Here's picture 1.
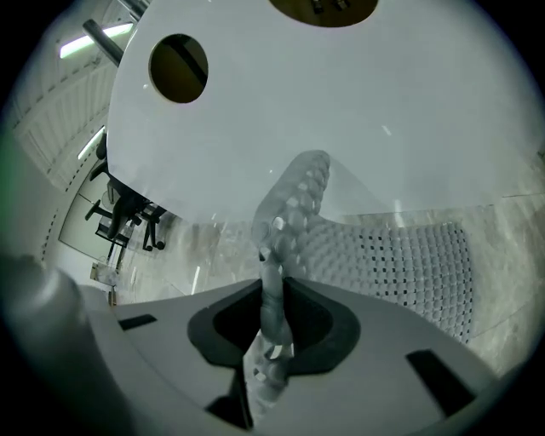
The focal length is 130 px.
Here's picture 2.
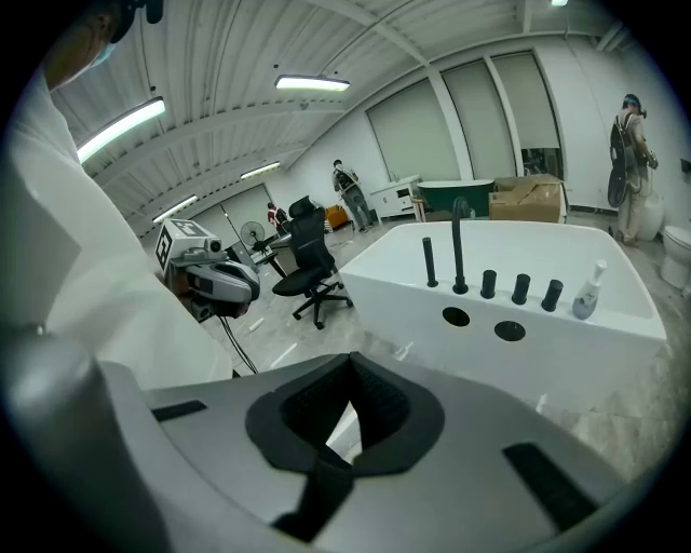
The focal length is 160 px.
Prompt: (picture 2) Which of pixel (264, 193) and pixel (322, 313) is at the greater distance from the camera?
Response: pixel (264, 193)

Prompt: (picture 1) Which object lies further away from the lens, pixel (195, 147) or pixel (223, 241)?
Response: pixel (223, 241)

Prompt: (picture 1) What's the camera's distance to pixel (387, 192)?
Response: approx. 22.7 cm

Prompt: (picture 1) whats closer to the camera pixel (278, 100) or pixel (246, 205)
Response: pixel (278, 100)

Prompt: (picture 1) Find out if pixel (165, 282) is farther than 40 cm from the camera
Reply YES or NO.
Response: YES

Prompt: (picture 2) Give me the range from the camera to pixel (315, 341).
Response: approx. 136.6 cm

